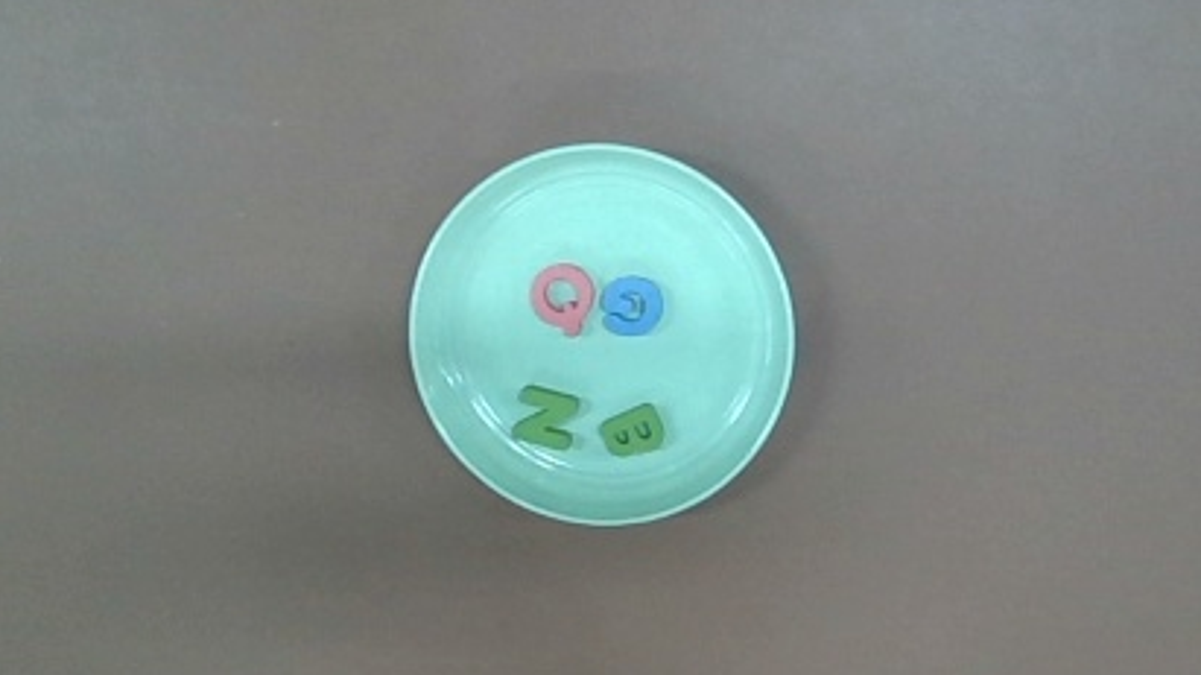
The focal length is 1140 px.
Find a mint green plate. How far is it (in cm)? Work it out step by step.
Location: (600, 311)
Opposite edges: (410, 334), (793, 334)
Size in the image = 793 − 410 = 383 px
Physical size ≈ 19.7 cm
Distance = focal length × physical size ÷ size in the image = 1140 × 19.7 ÷ 383 = 58.6 cm
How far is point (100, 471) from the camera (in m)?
0.627
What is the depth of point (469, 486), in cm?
62.4
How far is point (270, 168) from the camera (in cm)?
59.1
